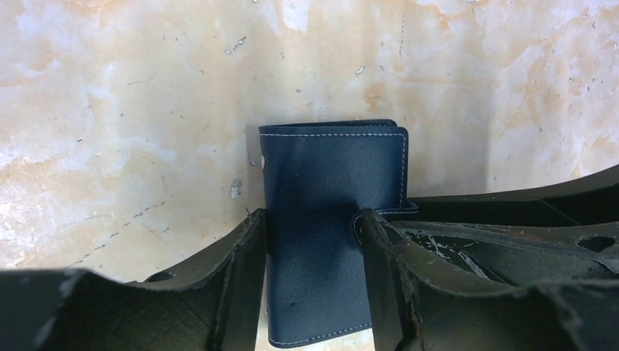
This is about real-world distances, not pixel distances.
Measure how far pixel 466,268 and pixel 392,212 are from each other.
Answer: 4.1 cm
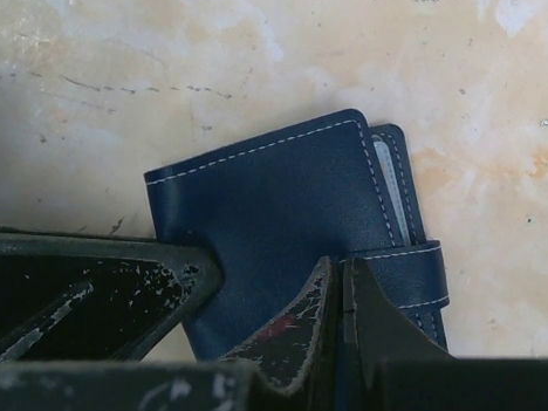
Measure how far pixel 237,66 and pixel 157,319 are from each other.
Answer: 8.1 cm
